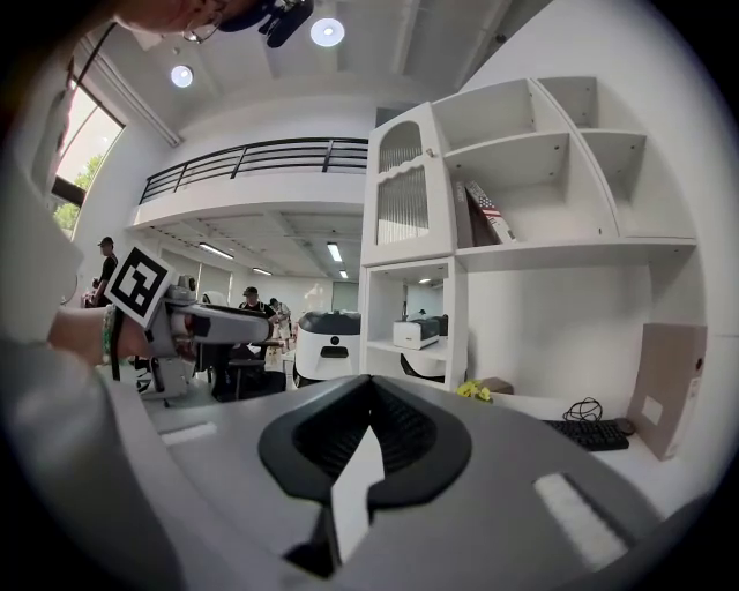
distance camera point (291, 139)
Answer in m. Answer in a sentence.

From the viewpoint of this photo, point (291, 139) is 2.09 m away.

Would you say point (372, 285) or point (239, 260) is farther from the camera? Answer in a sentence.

Out of point (372, 285) and point (239, 260), the one further from the camera is point (239, 260).

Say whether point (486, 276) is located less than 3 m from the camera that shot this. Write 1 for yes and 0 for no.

1

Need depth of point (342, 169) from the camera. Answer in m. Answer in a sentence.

Point (342, 169) lies at roughly 2.26 m from the camera.

